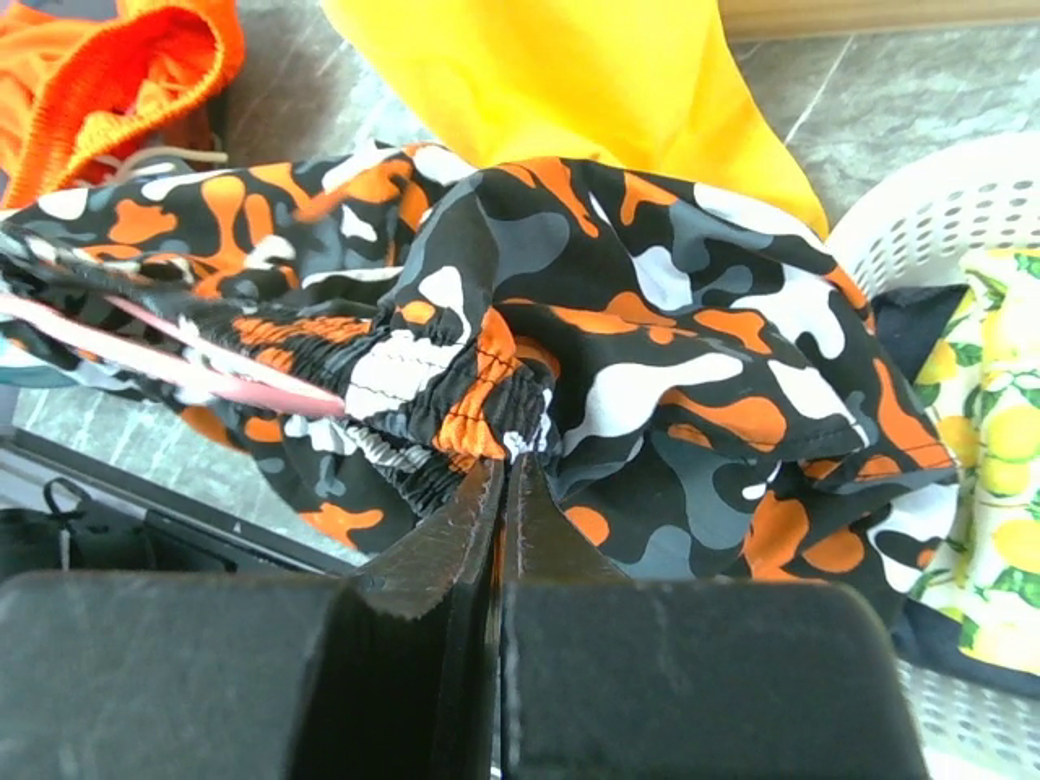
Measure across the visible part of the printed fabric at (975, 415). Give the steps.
True span ≈ 17.6 cm
Opposite edges: (975, 252), (975, 657)
Span in pixels = 657 - 252 = 405 px
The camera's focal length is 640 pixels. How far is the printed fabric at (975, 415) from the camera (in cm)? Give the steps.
Depth = focal length * true span / span in pixels = 640 * 17.6 / 405 = 27.8 cm
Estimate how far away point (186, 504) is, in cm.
52.4
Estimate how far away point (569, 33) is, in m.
0.241
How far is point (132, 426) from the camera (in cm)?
56.6
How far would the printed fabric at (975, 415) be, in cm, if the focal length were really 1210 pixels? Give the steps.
Depth = focal length * true span / span in pixels = 1210 * 17.6 / 405 = 52.6 cm
